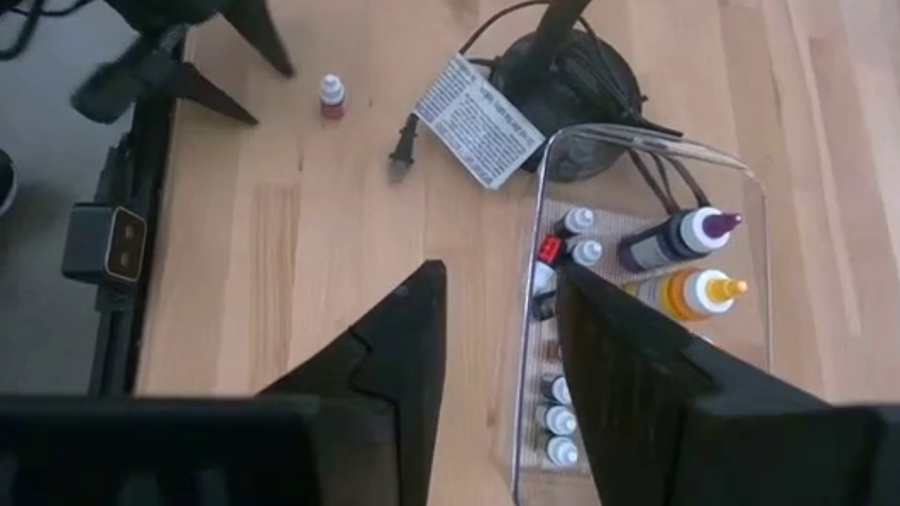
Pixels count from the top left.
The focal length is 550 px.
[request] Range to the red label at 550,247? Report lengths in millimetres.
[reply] 417
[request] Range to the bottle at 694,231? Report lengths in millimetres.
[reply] 351
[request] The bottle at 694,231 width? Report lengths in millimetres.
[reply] 32
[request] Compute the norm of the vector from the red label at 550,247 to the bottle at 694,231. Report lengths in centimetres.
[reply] 10.6
